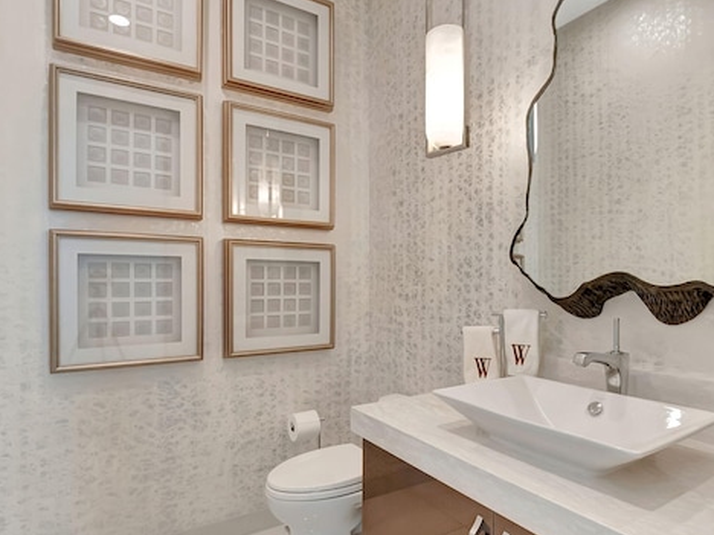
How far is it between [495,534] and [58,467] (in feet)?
5.48

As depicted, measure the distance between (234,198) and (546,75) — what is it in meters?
1.36

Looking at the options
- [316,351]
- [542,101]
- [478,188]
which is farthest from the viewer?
[316,351]

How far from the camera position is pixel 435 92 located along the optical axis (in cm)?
168

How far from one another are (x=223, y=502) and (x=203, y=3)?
2.20m

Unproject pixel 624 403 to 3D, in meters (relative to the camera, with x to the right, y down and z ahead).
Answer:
(0.68, 0.34, 1.09)

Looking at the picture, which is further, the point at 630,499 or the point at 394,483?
the point at 394,483

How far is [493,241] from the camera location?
1.69m

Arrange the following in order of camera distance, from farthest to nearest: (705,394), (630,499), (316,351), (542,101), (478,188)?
(316,351)
(478,188)
(542,101)
(705,394)
(630,499)

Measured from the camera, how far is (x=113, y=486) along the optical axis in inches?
73.0

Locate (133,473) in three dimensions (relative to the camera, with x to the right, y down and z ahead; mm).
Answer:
(-907, 845, 1886)

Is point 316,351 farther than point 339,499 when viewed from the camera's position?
Yes

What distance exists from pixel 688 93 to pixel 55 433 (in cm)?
235

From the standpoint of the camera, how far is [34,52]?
1.79 metres

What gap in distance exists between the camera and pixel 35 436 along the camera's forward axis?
175 centimetres

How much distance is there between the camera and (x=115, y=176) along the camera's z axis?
74.3 inches

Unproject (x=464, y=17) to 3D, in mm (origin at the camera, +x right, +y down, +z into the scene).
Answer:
(438, -1002, 1847)

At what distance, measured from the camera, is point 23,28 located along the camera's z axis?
5.85 feet

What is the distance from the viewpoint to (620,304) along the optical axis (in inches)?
50.3

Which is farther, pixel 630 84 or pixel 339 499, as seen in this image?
pixel 339 499

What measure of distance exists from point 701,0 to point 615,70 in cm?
24

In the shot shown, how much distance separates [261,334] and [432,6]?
5.25 ft

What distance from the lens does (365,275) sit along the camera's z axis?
7.98 ft
